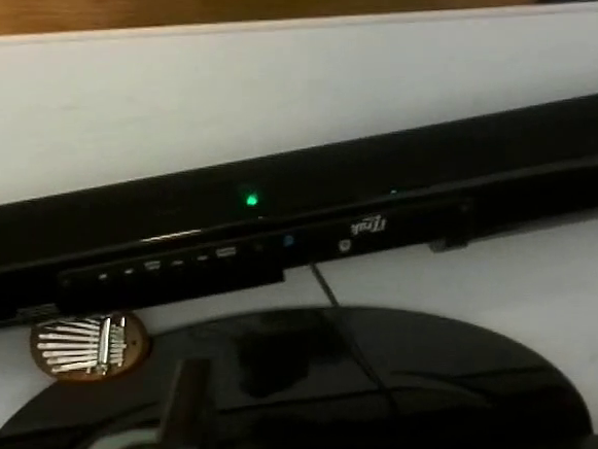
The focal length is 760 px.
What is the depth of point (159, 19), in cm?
104.9
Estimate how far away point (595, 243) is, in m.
0.478
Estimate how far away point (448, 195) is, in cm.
39.0
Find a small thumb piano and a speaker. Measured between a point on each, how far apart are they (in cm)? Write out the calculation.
Small thumb piano: pixel (89, 346), depth ≈ 44.8 cm
Speaker: pixel (28, 235), depth ≈ 40.6 cm
Gap in the image plane ≈ 6.7 cm
Depth gap = 44.8 − 40.6 = 4.2 cm
Distance = √(gap in the image plane² + depth gap²) = √(6.7² + 4.2²) = 7.9 cm
